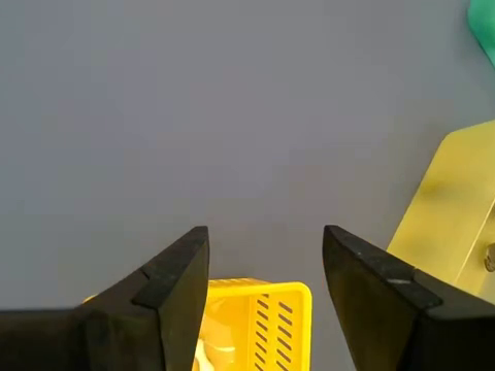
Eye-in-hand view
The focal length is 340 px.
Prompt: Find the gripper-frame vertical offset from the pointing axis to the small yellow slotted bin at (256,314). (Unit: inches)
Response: Move the gripper 4.0 inches down.

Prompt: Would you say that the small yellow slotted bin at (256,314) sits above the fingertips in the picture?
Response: No.

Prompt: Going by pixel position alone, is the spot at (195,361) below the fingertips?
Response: Yes.

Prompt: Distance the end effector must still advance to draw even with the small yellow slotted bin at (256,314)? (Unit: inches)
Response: Close to 3.1 inches.

